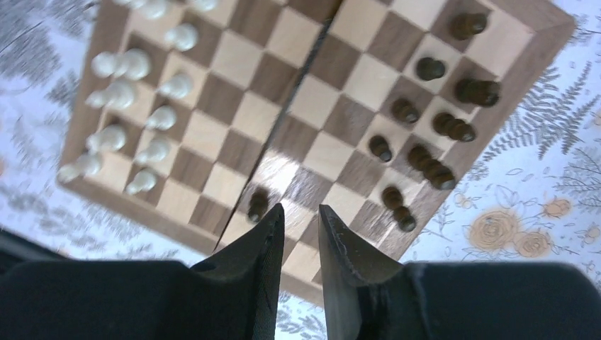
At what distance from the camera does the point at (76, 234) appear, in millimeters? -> Estimated at 297 mm.
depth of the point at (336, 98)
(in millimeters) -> That's 219 mm.
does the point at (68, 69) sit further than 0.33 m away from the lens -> Nope.
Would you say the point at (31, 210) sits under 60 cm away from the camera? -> Yep.
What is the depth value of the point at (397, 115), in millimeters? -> Around 215 mm.
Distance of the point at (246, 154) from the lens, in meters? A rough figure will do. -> Looks like 0.24 m.
